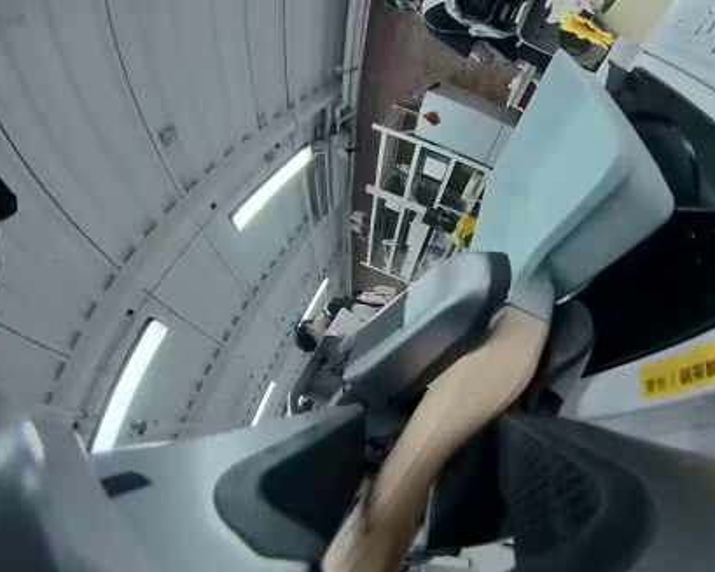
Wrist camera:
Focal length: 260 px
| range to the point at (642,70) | 0.089 m |
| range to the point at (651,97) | 0.083 m |
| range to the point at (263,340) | 4.708 m |
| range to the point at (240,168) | 2.433 m |
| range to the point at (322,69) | 2.867 m |
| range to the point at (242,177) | 2.760 m |
